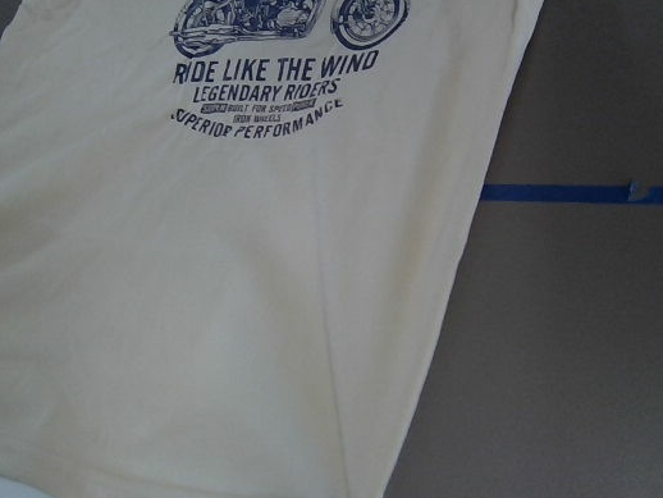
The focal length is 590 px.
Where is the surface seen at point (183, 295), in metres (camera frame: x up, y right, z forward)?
(-0.029, -0.093, 0.370)

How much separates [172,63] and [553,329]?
1.060 ft

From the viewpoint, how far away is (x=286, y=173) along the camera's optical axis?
378mm

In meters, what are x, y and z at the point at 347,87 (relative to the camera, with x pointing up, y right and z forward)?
(0.106, 0.010, 0.386)

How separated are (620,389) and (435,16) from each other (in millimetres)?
250

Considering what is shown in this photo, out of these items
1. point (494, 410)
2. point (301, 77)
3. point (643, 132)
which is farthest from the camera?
point (301, 77)

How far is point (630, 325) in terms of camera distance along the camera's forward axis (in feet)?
1.11

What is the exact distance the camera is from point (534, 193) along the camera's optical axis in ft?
1.16

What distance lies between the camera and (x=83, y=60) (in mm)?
467

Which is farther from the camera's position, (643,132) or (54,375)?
(54,375)

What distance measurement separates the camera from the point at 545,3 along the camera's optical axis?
0.35 metres

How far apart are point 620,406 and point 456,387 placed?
0.09 meters

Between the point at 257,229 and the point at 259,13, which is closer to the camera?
the point at 257,229

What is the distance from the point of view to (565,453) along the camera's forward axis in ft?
1.16

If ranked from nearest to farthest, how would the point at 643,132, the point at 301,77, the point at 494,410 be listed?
the point at 643,132, the point at 494,410, the point at 301,77

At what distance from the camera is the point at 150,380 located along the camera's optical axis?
0.35 meters

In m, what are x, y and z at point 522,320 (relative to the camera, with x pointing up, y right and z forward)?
(-0.043, 0.114, 0.359)

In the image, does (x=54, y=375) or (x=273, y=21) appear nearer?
(x=54, y=375)

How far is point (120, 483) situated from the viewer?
32.6 centimetres

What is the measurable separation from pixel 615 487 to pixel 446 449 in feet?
0.32

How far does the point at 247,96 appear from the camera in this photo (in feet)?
1.34

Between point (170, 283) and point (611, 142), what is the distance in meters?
0.28

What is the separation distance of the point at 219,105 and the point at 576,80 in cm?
23.2
